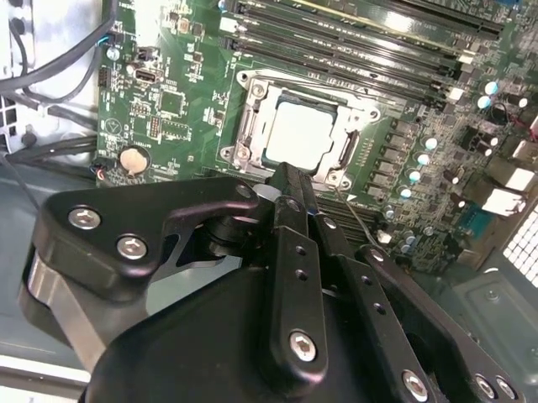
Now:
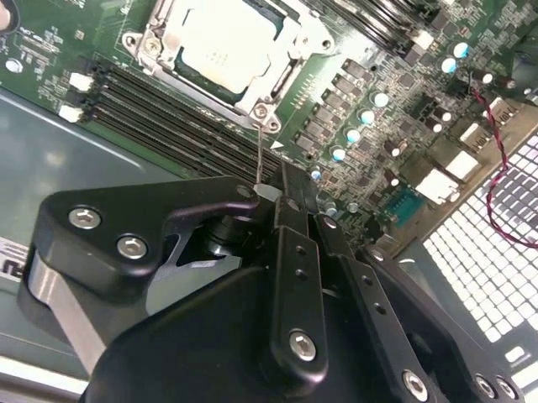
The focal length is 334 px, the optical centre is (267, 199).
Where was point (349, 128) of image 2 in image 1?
[409, 170]
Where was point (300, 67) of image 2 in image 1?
[357, 137]
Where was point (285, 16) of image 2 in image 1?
[337, 105]
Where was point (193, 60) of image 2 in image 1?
[274, 155]
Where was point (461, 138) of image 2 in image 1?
[513, 155]
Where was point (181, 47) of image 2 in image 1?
[264, 148]
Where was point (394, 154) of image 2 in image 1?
[454, 182]
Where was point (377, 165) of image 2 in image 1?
[442, 192]
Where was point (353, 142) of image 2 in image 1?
[416, 180]
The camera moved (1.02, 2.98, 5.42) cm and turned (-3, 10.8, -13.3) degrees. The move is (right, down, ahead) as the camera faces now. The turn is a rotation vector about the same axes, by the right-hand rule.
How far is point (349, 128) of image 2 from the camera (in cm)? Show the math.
In image 1: (409, 170)
Lens distortion: small
With the camera's turn undone = (409, 170) rotated by (3, -10.8, 13.3) degrees = (345, 179)
Shift in y = 179 − 128 = 51 px
Pixels from centre = 179 − 199 = -20 px
Depth = (focal length × move down − pixels from centre × move ahead) ÷ shift = (334 × 2.98 − (-20) × 5.42) ÷ 51 = (995.32 − (-108.4)) ÷ 51 = 1103.72 ÷ 51 = 21.6 cm
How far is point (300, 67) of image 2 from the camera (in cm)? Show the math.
In image 1: (357, 137)
Lens distortion: small
With the camera's turn undone = (357, 137) rotated by (3, -10.8, 13.3) degrees = (306, 136)
Shift in y = 136 − 67 = 69 px
Pixels from centre = 136 − 199 = -63 px
Depth = (focal length × move down − pixels from centre × move ahead) ÷ shift = (334 × 2.98 − (-63) × 5.42) ÷ 69 = (995.32 − (-341.46)) ÷ 69 = 1336.78 ÷ 69 = 19.4 cm
